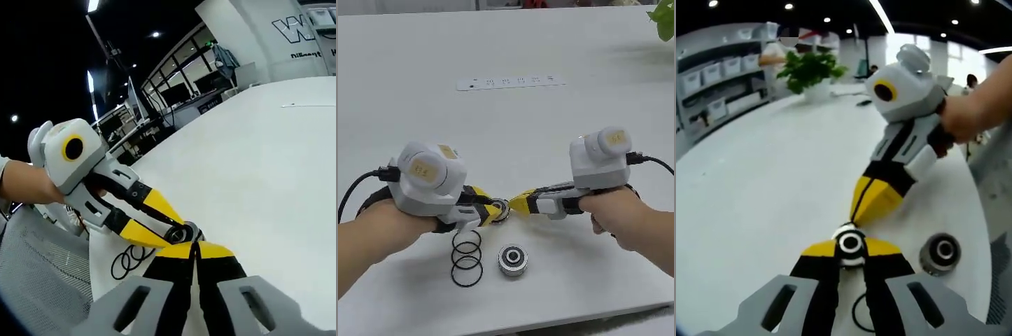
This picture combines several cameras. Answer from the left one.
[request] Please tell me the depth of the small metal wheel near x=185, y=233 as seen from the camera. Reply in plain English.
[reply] I'd estimate 134 millimetres.
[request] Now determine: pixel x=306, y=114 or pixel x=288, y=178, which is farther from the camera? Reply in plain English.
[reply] Pixel x=306, y=114 is further away.
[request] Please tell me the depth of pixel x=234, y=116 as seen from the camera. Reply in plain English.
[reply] It's roughly 421 millimetres from the lens.
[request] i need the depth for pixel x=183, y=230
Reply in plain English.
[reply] Around 138 millimetres.
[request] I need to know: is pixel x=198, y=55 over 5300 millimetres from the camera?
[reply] No
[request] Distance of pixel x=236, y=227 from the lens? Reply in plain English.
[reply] I'd say 125 millimetres.
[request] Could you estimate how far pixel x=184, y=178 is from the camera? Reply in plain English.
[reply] 268 millimetres, roughly.
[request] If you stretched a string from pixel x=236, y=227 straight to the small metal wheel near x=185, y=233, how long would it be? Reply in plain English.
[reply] About 51 millimetres apart.
